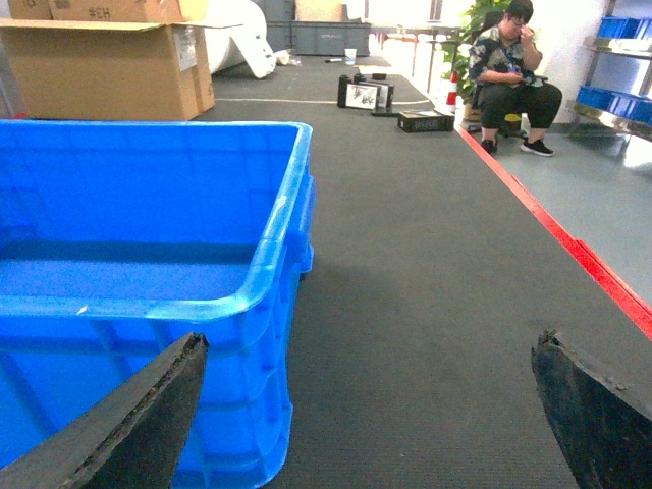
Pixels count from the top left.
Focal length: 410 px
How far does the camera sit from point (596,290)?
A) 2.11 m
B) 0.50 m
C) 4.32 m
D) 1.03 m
B) 0.50 m
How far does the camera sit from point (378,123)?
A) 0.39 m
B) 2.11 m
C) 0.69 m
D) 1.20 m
D) 1.20 m
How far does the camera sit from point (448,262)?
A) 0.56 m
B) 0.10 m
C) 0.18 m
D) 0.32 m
A) 0.56 m
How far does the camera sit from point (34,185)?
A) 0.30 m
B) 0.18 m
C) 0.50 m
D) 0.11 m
C) 0.50 m
